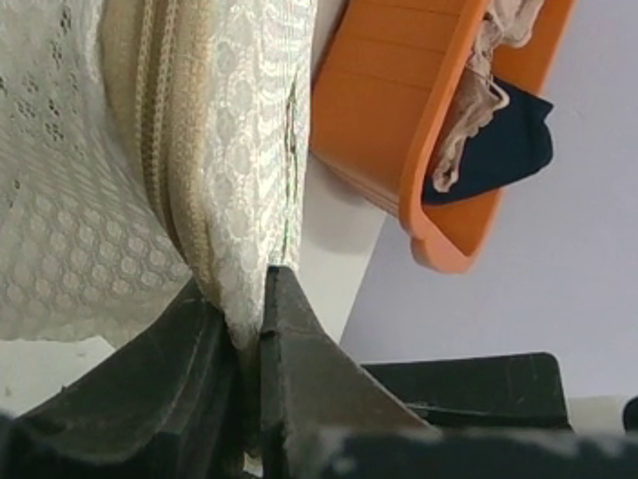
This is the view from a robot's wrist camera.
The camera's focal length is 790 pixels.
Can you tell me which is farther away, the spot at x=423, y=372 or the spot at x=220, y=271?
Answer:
the spot at x=423, y=372
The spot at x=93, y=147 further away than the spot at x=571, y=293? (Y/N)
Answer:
N
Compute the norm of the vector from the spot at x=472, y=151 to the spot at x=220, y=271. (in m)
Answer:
about 0.581 m
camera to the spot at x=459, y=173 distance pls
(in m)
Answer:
about 0.682 m
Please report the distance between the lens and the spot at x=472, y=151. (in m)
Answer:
about 0.675 m
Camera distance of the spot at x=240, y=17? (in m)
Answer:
about 0.118 m
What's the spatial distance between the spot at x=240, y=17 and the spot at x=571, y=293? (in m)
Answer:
about 0.711 m
